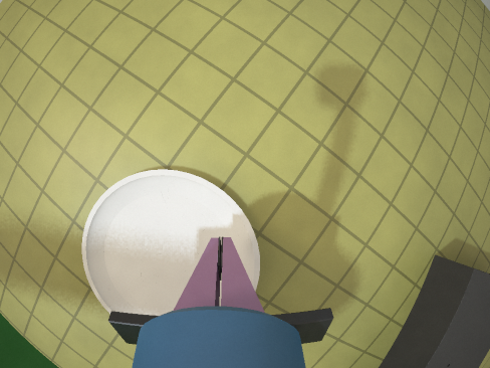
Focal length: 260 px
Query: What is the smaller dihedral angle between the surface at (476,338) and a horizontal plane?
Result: Roughly 0°.
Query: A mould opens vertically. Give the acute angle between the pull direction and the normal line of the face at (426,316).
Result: Roughly 90°.
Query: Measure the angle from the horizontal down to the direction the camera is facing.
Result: Roughly 85°.
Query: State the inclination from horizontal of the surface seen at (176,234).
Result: Roughly 0°.
